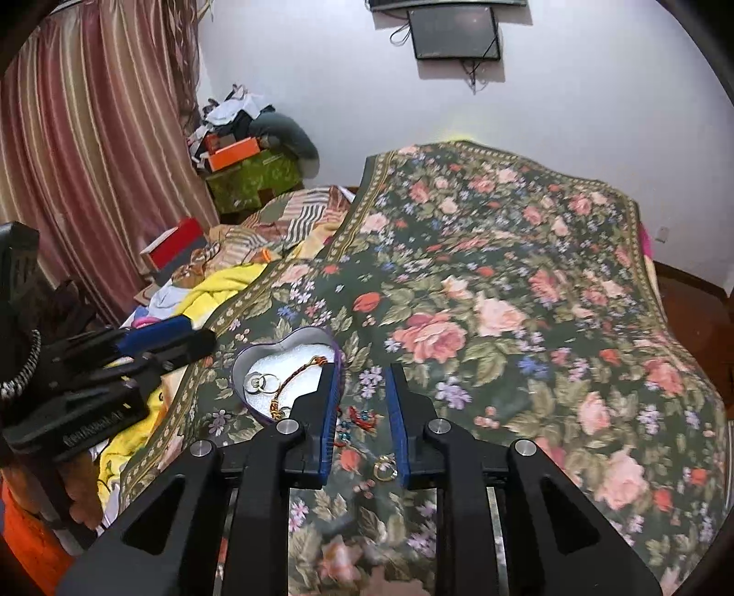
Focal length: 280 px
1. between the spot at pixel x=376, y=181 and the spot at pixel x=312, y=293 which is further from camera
The spot at pixel x=376, y=181.
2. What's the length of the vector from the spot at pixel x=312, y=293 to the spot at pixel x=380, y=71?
~138.2 centimeters.
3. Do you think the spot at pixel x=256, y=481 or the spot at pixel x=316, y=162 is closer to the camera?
The spot at pixel x=256, y=481.
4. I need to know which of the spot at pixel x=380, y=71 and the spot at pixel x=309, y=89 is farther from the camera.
The spot at pixel x=309, y=89.
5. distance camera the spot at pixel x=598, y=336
~21.6 centimeters.
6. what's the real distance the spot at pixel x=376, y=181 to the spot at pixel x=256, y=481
~65.3 centimeters.
